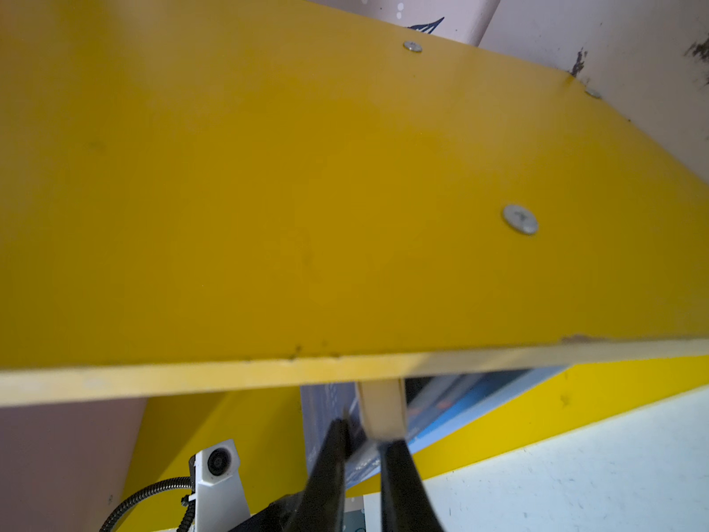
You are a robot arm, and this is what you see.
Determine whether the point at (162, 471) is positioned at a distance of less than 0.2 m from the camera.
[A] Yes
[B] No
B
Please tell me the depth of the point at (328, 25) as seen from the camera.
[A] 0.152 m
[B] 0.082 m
A
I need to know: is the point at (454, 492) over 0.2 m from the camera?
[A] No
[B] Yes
B
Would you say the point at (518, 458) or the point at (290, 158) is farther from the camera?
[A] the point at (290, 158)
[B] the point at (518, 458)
B
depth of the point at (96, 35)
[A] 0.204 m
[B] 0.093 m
B
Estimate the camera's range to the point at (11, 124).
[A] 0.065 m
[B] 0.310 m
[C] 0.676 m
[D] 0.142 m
A
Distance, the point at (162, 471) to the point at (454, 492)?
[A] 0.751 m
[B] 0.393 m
B
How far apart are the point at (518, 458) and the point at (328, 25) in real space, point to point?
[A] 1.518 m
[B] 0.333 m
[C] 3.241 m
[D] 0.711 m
B
